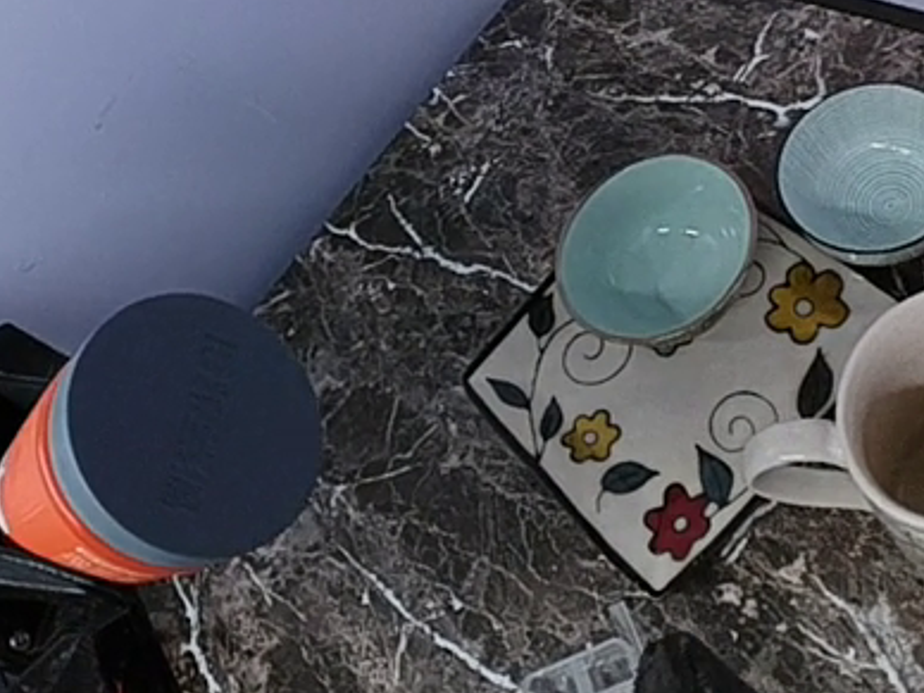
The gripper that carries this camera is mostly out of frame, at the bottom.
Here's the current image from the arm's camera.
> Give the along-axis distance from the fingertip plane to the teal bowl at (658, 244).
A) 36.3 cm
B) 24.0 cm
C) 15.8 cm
A
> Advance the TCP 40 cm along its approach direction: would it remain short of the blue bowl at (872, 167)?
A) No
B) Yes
A
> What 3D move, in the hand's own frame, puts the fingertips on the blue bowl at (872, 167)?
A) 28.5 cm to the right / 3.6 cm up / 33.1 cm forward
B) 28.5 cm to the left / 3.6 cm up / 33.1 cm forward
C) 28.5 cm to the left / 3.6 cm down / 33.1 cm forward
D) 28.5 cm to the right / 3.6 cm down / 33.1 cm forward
D
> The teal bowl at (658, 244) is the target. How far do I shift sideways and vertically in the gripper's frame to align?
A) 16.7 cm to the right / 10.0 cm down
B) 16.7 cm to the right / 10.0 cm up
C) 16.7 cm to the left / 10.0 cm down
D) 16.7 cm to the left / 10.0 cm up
A
